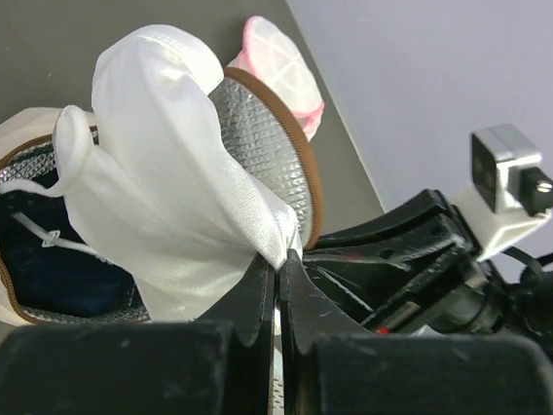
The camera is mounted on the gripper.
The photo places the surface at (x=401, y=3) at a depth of 58 centimeters.
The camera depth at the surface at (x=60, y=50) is 40 centimeters.
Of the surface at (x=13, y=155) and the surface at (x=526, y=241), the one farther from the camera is the surface at (x=526, y=241).
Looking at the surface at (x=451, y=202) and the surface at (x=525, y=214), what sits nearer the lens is the surface at (x=525, y=214).
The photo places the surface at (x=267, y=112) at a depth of 23 centimeters.
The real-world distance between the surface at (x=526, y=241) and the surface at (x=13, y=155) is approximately 73 centimeters.
